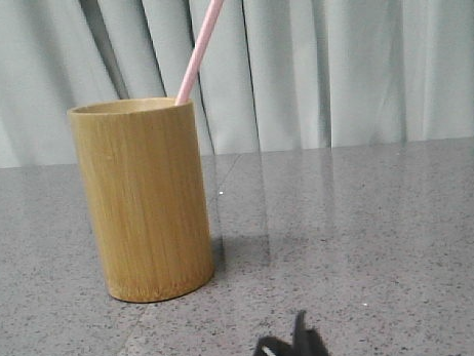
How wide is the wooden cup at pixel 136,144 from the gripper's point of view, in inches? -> 3.0 in
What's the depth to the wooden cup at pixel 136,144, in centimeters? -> 31.3 cm
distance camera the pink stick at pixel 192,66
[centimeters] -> 34.4 cm
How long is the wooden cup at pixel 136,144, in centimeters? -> 14.9 cm
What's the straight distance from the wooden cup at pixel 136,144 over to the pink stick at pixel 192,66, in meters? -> 0.072 m
